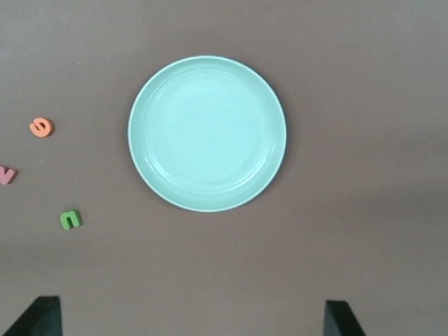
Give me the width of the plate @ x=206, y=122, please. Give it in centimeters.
Approximately 19.7 cm.

